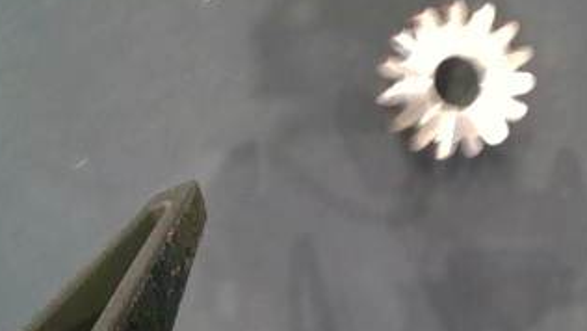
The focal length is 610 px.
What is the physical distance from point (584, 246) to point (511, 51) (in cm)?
7.6

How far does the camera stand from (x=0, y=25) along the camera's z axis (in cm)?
19.7

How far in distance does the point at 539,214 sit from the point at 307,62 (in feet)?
0.310

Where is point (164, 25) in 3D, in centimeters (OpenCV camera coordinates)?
(-3.8, -4.2, 19.4)

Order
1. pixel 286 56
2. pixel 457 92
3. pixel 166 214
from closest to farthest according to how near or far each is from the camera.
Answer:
pixel 166 214 < pixel 457 92 < pixel 286 56

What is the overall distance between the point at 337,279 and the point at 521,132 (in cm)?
8.1

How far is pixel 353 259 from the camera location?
0.208 meters

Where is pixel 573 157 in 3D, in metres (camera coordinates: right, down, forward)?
(0.095, -0.003, 0.194)

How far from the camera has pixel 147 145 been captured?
203mm

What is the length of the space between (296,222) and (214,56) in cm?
5.9

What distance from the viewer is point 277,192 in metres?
0.204

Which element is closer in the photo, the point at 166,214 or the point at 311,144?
the point at 166,214

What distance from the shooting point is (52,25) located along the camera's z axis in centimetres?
19.6

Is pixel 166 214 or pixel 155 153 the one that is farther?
pixel 155 153

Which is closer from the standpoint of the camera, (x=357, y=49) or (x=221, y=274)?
(x=357, y=49)

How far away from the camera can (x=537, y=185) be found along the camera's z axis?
198mm

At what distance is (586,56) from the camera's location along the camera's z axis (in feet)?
0.612

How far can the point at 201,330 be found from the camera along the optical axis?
0.218 m

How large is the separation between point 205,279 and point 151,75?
70 mm

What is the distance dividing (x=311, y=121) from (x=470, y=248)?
71mm

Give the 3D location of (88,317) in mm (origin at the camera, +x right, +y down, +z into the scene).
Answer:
(-30, 23, 94)

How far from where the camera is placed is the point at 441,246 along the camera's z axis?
0.673ft

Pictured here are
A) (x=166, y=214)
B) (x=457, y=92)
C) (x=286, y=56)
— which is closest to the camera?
(x=166, y=214)
